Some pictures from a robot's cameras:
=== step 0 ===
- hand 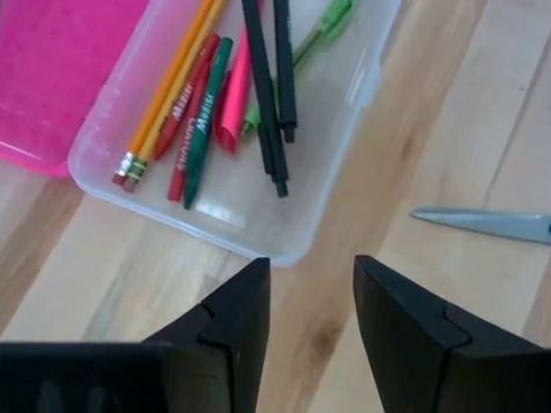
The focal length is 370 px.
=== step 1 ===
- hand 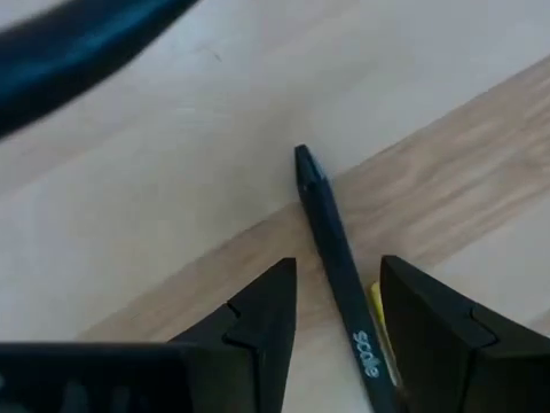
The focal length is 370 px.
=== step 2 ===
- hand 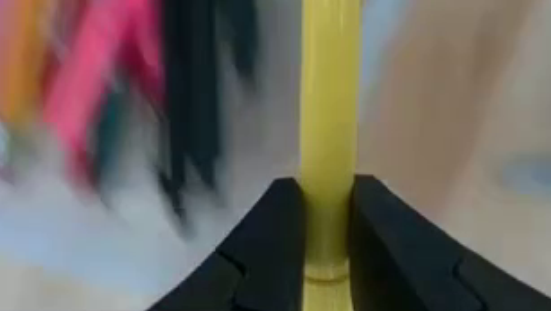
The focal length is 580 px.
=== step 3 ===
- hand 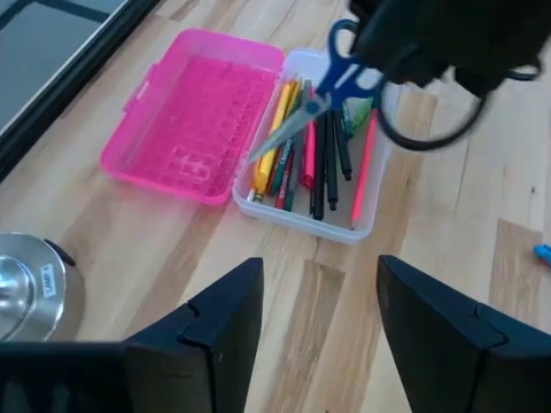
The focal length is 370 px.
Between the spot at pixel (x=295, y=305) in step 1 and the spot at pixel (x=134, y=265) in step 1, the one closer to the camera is the spot at pixel (x=295, y=305) in step 1.
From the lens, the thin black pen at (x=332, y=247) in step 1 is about 12.0 centimeters away.
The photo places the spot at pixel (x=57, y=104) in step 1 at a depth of 10.9 centimeters.
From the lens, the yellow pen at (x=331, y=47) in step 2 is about 9.2 centimeters away.
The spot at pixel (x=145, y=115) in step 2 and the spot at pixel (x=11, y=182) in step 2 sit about 6.0 centimeters from each other.
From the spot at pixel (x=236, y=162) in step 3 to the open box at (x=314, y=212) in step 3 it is 10.2 centimeters.
